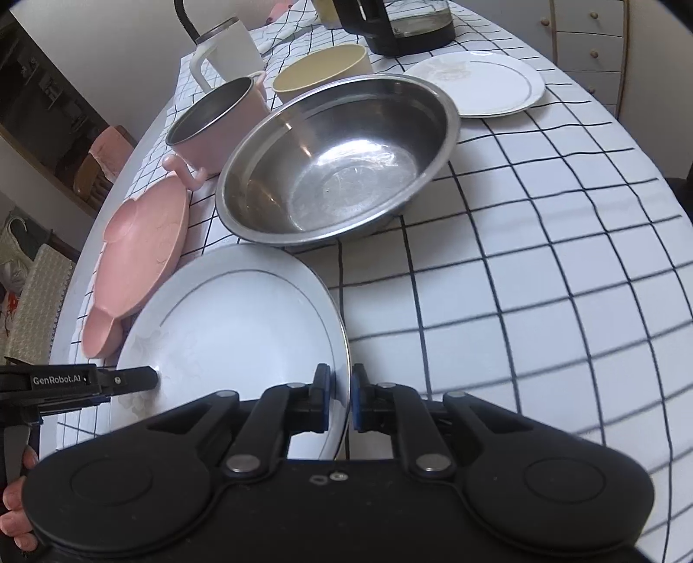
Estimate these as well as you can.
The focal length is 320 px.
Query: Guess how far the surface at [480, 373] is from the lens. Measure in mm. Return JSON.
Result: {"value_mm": 160}
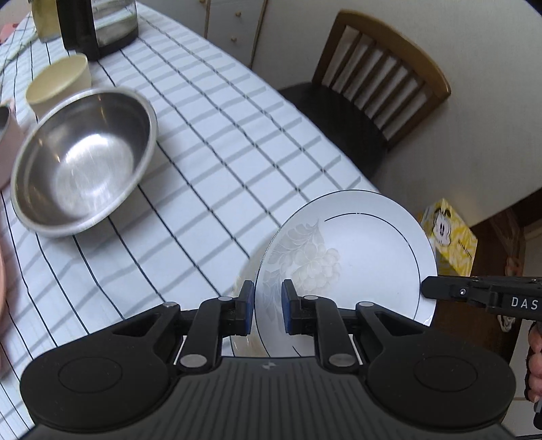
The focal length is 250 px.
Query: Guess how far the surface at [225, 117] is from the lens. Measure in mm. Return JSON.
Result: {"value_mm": 310}
